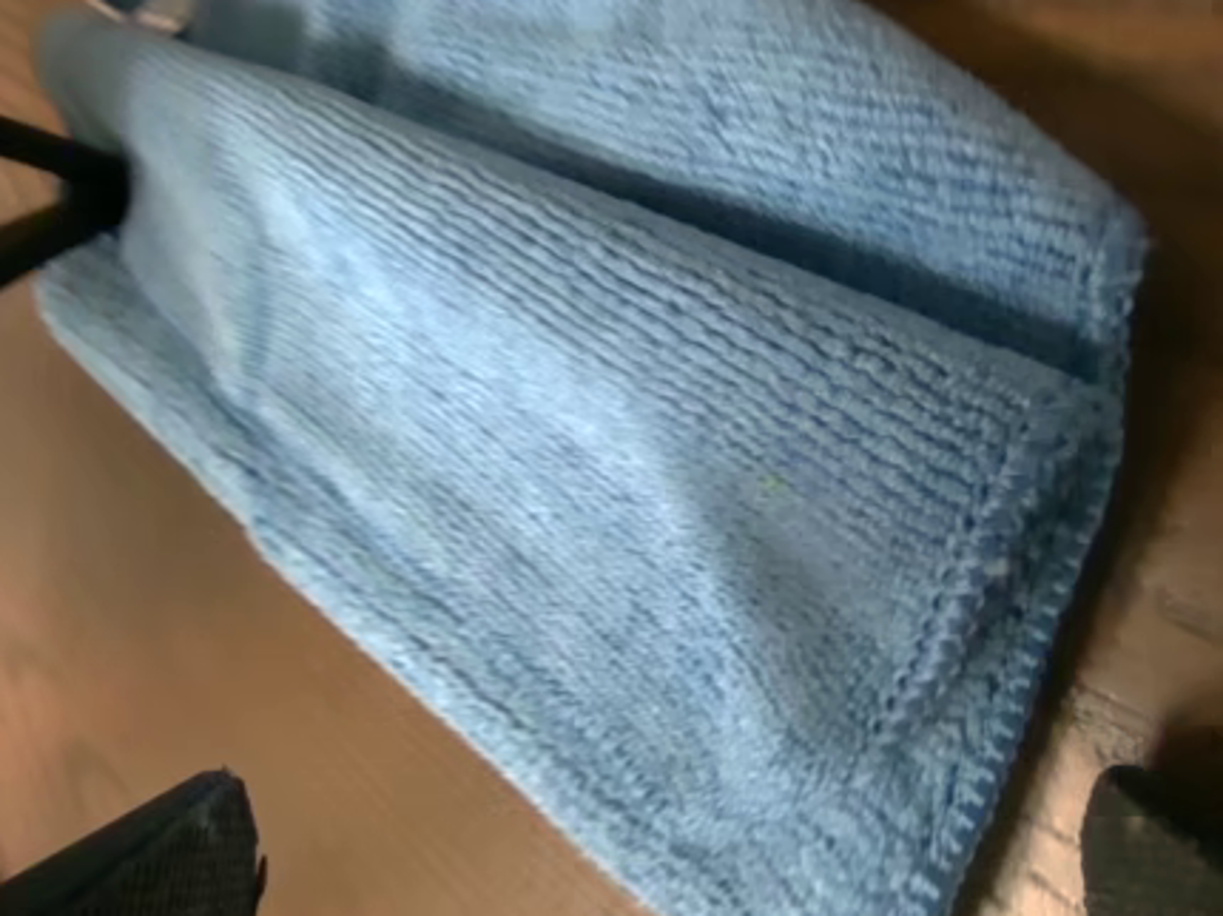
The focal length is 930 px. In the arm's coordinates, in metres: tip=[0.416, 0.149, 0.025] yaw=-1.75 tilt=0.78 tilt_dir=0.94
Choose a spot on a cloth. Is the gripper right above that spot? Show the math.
Cloth: pixel (598, 300)
Going straight down, the gripper lands at: (792, 772)
Error right in the picture ≈ -0.025 m
Error up in the picture ≈ 0.058 m
Picture right, in the arm's axes = (cos(yaw), sin(yaw)) = (cos(-1.75), sin(-1.75)) = (-0.178, -0.984)
Picture up, in the arm's axes = (-sin(yaw), cos(yaw)) = (0.984, -0.178)
Move = error right * picture right + error up * picture up = -0.025 * (-0.178, -0.984) + 0.058 * (0.984, -0.178) = (0.062, 0.014) m
Goal = tip + move = (0.416, 0.149) + (0.062, 0.014) = (0.478, 0.163) m
Distance to move = sqrt(0.062^2 + 0.014^2) = 0.064 m
Lined up (within 0.02 m)? 0.064 >= 0.02, so no
